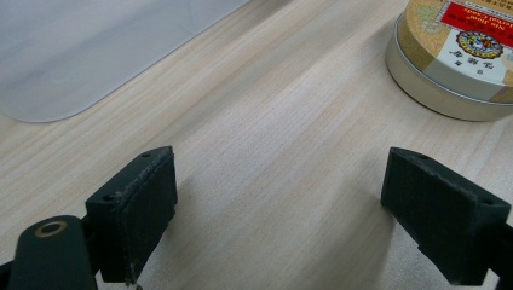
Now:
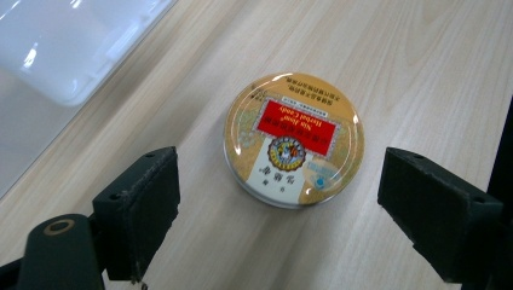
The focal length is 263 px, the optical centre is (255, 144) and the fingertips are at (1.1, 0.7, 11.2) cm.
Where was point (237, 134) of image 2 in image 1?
[420, 22]
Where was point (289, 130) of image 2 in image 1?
[478, 27]
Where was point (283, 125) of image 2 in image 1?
[471, 22]
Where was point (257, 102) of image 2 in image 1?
[437, 2]
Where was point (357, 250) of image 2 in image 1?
out of view
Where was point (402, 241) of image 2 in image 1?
out of view
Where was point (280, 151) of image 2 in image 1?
[470, 41]
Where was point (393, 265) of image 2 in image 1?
out of view
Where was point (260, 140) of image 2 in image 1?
[446, 30]
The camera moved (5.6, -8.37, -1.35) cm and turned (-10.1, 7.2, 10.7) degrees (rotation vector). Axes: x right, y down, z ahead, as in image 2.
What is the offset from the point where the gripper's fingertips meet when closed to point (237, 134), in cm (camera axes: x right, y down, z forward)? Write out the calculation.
Same point in image 1: (420, 22)
Lens distortion: small
With the camera's turn undone = (420, 22) rotated by (10.1, -7.2, -10.7) degrees = (362, -57)
Parallax in y = -57 - 134 = -191 px
Pixels from centre = -57 - 144 = -201 px
Depth = (focal length * move down - pixels from centre * move ahead) / parallax = (263 * (-8.37) - (-201) * (-1.35)) / (-191) = (-2201.31 - 271.35) / (-191) = -2472.66 / (-191) = 12.9 cm
Right of the camera = (x - centre x) * depth / focal length = (237 - 255) * 12.9 / 263 = -0.9 cm
Down from the camera = (y - centre y) * depth / focal length = (134 - 144) * 12.9 / 263 = -0.5 cm
From the fingertips = (right, down, depth) - fingertips = (-0.9, -0.5, 12.9) - (1.1, 0.7, 11.2) = (-2.0, -1.2, 1.7) cm
If I closed now, would that point be between the fingertips? no
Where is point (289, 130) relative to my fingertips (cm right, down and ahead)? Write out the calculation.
Same point in image 1: (478, 27)
Lens distortion: small
With the camera's turn undone = (478, 27) rotated by (10.1, -7.2, -10.7) degrees = (418, -58)
Parallax in y = -58 - 130 = -188 px
Pixels from centre = -58 - 144 = -202 px
Depth = (focal length * move down - pixels from centre * move ahead) / parallax = (263 * (-8.37) - (-202) * (-1.35)) / (-188) = (-2201.31 - 272.7) / (-188) = -2474.01 / (-188) = 13.2 cm
Right of the camera = (x - centre x) * depth / focal length = (289 - 255) * 13.2 / 263 = 1.7 cm
Down from the camera = (y - centre y) * depth / focal length = (130 - 144) * 13.2 / 263 = -0.7 cm
From the fingertips = (right, down, depth) - fingertips = (1.7, -0.7, 13.2) - (1.1, 0.7, 11.2) = (0.6, -1.4, 2.0) cm
If I closed now, would that point be between the fingertips? no
